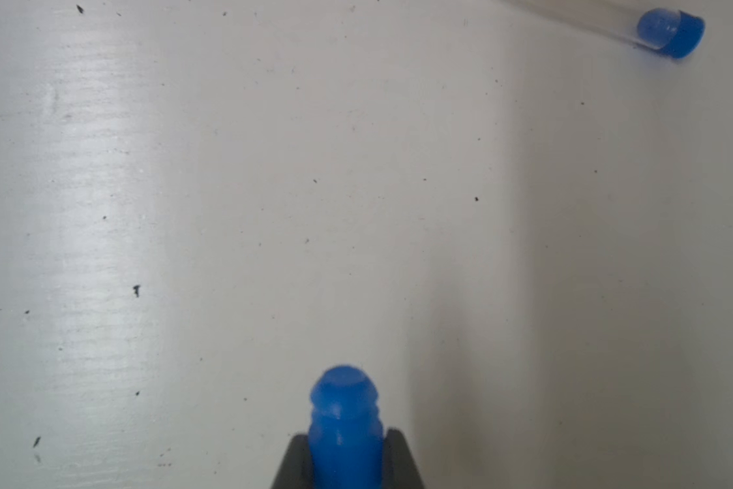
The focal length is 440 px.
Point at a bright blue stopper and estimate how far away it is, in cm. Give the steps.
Position in the image: (342, 438)
Endpoints: (308, 437), (384, 437)
Size in the image = 384 - 308 = 76 px
Real size: about 1.5 cm
Distance from the camera = focal length * real size / size in the image = 440 * 1.5 / 76 = 8.7 cm
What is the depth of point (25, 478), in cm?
16.4
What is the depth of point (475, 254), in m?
0.18
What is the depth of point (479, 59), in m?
0.19
